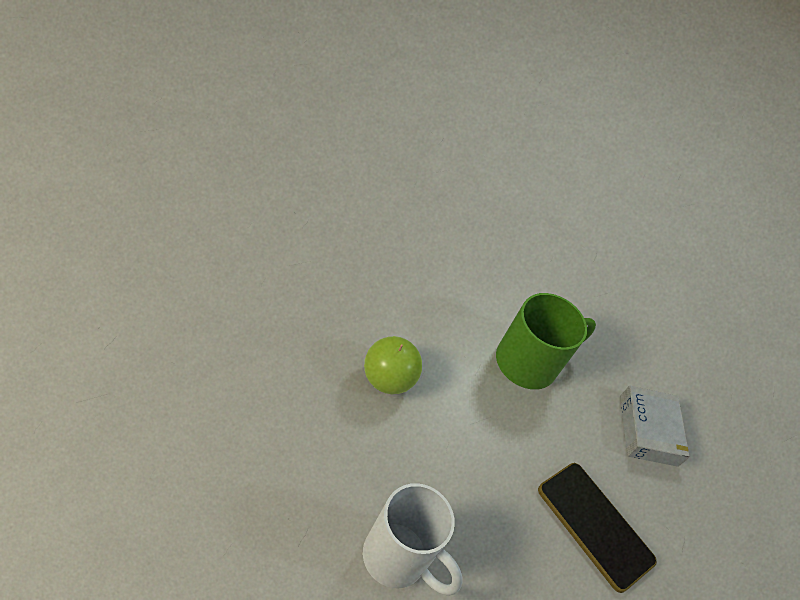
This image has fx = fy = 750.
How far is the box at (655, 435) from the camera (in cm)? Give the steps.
Physical size ≈ 9.3 cm
Edges: (650, 390), (659, 462)
Apparent size = √((659 − 650)² + (462 − 390)²) = 73 px
Distance from the camera = focal length × physical size / apparent size = 750 × 9.3 / 73 = 95.5 cm
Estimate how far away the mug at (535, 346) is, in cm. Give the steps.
Physical size ≈ 12.5 cm
Edges: (510, 379), (570, 302)
Apparent size = √((570 − 510)² + (379 − 302)²) = 98 px
Distance from the camera = focal length × physical size / apparent size = 750 × 12.5 / 98 = 95.7 cm
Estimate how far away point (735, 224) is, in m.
1.29
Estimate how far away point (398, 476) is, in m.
0.84
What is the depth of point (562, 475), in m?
0.89
